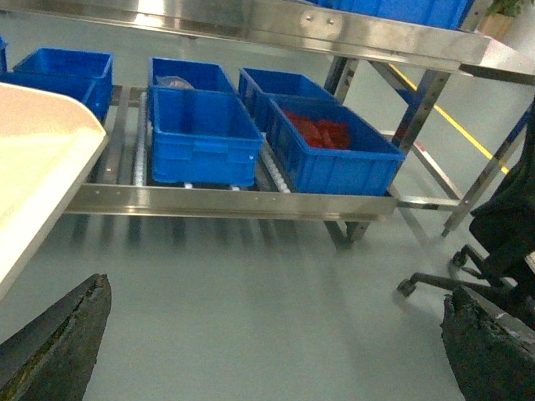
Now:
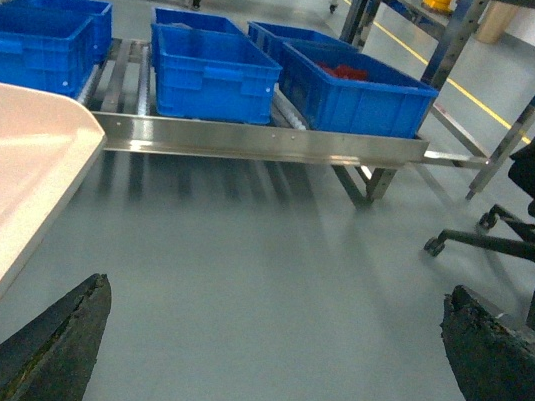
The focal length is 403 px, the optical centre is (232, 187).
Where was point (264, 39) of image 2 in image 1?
[253, 91]
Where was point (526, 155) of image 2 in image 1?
[484, 213]
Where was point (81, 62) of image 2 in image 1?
hidden
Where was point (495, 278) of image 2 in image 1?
hidden
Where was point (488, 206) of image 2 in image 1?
[461, 244]
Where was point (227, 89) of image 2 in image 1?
[216, 156]
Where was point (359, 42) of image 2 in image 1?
[343, 90]
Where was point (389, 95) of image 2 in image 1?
[362, 158]
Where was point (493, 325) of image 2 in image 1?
on the gripper
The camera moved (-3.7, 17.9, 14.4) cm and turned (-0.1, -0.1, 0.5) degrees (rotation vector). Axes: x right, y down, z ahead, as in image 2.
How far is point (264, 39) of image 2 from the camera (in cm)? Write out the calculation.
Match in image 1: (253, 91)
Lens distortion: small
Corrected for the turn = (253, 91) rotated by (0.1, 0.1, -0.5) degrees = (253, 90)
Parallax in y = 90 - 39 = 51 px
Pixels from centre = 90 - 187 = -97 px
Depth = (focal length · move down - pixels from centre · move ahead) / parallax = (403 · 17.9 - (-97) · 14.4) / 51 = (7213.7 - (-1396.8)) / 51 = 8610.5 / 51 = 168.8 cm
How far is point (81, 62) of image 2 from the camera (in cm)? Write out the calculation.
Match in image 1: hidden, so can't triangulate
Estimated depth ≈ 122.5 cm
